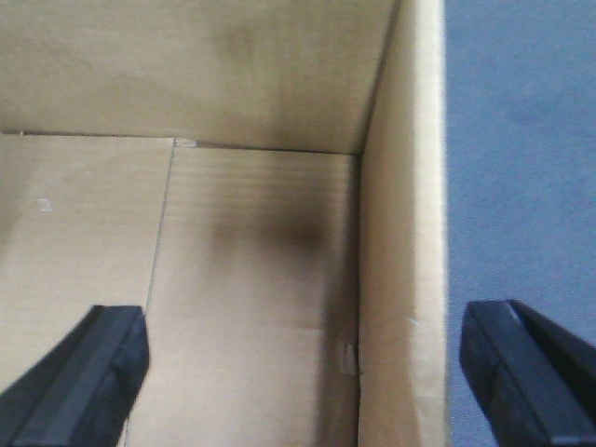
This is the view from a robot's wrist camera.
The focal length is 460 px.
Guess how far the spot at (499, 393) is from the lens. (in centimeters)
8.5 cm
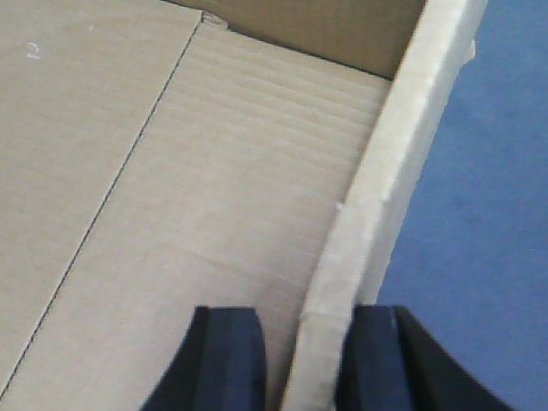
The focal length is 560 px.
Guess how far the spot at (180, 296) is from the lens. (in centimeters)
27.9 cm
